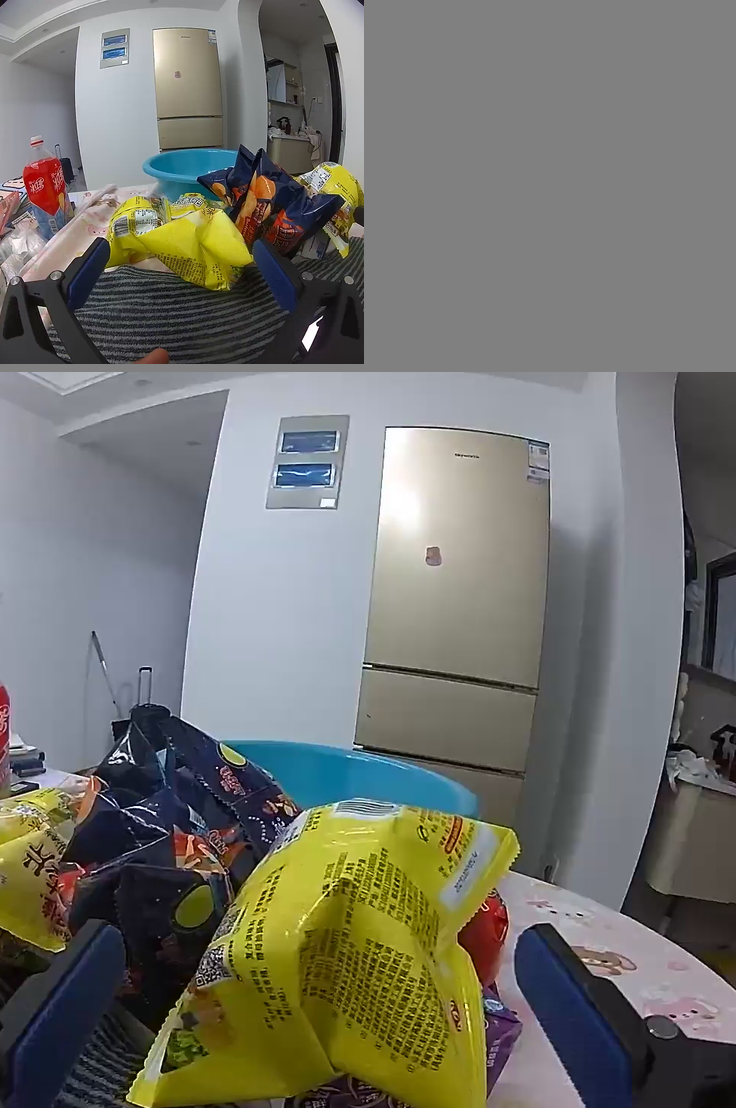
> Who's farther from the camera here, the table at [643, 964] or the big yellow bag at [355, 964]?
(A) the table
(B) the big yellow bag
(A)
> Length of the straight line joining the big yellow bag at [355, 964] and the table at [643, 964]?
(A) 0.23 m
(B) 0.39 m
(B)
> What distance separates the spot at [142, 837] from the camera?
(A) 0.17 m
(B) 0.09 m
(A)
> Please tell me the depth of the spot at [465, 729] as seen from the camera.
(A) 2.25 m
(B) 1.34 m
(B)
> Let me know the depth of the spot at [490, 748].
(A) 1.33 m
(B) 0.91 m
(A)
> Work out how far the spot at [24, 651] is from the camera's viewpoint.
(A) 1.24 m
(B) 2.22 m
(B)
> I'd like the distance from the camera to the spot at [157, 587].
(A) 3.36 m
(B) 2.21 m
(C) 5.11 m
(A)
